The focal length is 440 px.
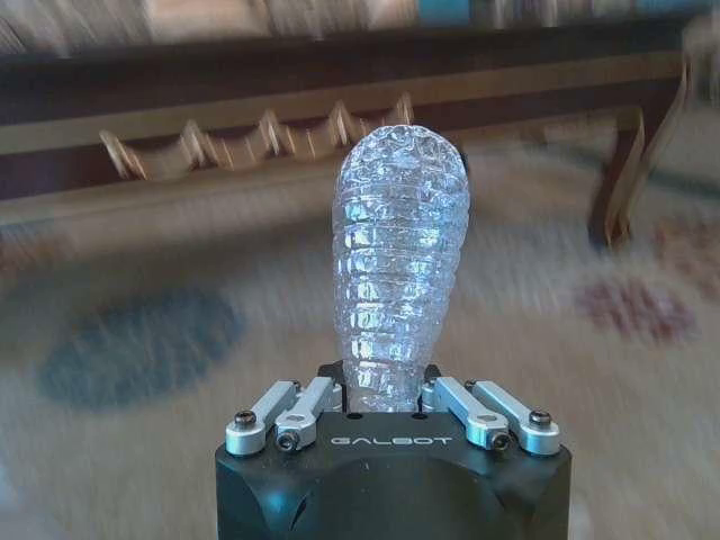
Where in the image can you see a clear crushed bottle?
[399,271]

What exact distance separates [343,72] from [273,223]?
82.1 centimetres

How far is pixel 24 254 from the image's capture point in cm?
132.3

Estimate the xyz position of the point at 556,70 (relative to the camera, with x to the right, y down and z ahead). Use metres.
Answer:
(0.356, -0.358, 0.770)

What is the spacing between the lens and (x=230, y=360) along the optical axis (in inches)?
32.09

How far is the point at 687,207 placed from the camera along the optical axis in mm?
1334

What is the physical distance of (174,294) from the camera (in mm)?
1052

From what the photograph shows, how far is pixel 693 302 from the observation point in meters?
0.893

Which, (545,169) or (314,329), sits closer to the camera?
(314,329)

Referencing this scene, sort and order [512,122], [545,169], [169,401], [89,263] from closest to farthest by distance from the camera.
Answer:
1. [169,401]
2. [512,122]
3. [89,263]
4. [545,169]

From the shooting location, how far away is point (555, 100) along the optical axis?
0.801 metres

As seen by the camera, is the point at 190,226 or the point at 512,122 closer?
the point at 512,122

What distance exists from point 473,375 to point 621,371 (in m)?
0.245

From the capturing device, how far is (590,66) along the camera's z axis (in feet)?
2.585

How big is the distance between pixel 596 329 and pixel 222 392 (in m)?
0.697

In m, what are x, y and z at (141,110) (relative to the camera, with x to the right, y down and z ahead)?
(-0.288, -0.220, 0.591)

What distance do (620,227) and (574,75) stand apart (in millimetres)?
429

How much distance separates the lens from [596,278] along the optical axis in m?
1.002
